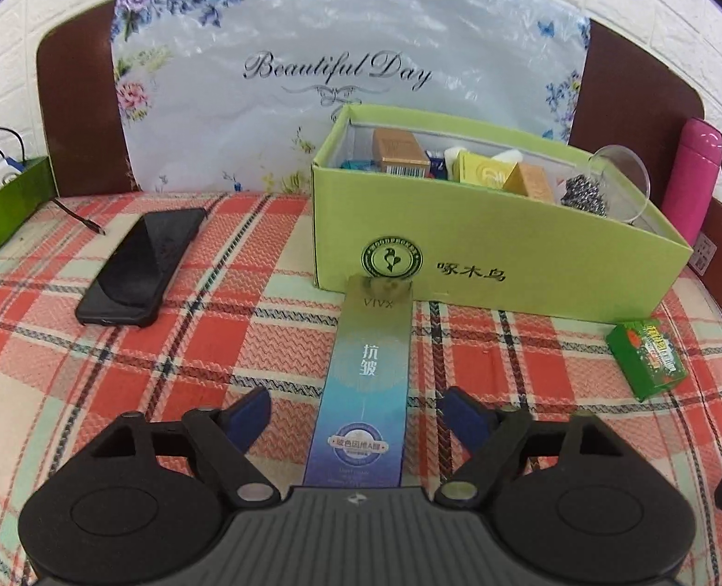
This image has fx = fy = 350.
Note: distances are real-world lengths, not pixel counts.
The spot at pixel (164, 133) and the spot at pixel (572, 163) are 16.8 in apart.
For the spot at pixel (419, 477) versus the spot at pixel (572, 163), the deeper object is the spot at pixel (572, 163).
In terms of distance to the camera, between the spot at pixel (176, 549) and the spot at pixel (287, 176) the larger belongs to the spot at pixel (287, 176).
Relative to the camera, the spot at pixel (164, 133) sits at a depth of 11.8 in.
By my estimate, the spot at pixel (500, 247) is 7.5 in from the camera.
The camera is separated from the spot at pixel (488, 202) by 6.7 in.
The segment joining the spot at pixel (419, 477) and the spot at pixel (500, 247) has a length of 5.2 in.
